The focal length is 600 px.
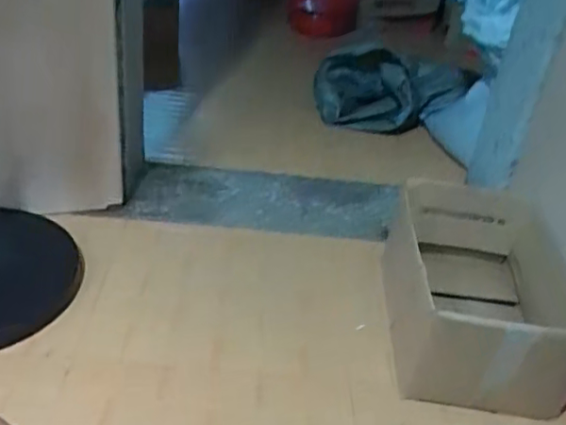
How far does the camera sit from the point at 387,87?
6.051 feet

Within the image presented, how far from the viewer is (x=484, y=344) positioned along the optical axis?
1.010 metres

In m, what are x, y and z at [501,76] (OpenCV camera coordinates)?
(0.525, -0.328, 1.446)

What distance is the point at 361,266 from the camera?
4.268 feet

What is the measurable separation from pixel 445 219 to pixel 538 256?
0.236m

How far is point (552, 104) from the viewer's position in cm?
122.6

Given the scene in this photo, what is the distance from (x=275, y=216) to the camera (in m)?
1.546

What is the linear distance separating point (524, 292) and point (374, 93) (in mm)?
796

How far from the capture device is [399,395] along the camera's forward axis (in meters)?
1.097

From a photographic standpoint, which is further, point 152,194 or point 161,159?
point 161,159

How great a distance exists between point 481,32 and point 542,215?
1.772 feet

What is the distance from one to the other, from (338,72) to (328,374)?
37.33 inches

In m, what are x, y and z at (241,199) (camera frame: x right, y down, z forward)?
(-0.105, -0.032, 1.511)

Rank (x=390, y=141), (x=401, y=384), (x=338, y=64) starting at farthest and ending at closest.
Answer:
(x=390, y=141)
(x=338, y=64)
(x=401, y=384)

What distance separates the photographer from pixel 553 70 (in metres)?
1.191

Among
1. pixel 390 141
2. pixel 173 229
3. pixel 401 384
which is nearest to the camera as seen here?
pixel 401 384

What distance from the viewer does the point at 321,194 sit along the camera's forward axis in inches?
61.32

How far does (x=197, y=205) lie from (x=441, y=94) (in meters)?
0.858

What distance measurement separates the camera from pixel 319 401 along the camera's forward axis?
111.6 cm

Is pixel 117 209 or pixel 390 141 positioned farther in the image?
pixel 390 141

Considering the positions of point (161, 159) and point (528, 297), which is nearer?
point (528, 297)

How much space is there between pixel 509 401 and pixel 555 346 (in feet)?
0.454

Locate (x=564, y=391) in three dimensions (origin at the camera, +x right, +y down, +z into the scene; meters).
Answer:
(0.476, 0.302, 1.018)
